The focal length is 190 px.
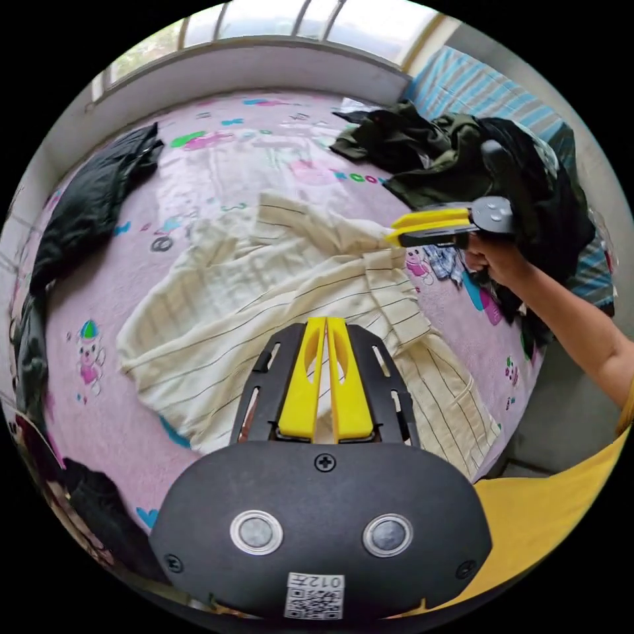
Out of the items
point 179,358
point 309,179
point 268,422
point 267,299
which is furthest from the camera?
point 309,179

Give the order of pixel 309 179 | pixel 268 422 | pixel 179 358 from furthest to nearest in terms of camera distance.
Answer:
pixel 309 179 > pixel 179 358 > pixel 268 422

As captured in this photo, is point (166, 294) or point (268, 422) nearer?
point (268, 422)

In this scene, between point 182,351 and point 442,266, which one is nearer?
point 182,351

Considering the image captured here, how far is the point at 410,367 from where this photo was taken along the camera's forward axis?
274 millimetres

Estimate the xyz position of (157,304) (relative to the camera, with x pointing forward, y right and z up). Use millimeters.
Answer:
(180, -205, 23)

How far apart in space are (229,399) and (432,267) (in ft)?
1.482

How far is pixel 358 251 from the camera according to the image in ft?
0.924

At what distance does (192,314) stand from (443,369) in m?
0.398

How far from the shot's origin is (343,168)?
386 millimetres

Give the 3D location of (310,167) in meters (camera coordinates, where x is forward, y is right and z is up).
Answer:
(0.359, -0.022, 0.377)

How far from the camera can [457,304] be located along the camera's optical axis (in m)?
0.357

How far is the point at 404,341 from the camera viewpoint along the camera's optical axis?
0.250 meters

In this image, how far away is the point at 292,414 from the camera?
0.067 meters

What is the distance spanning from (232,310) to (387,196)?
1.484 feet

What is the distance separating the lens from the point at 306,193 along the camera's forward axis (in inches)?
12.98

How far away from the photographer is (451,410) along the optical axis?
0.256m

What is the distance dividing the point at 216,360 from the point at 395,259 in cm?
30.1

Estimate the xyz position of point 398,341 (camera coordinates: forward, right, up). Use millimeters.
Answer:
(253, 113, -27)

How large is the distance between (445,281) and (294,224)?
1.139 ft

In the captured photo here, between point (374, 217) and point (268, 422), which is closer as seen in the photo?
point (268, 422)

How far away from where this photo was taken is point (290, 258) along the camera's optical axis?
266 mm

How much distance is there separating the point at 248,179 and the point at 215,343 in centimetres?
34.8
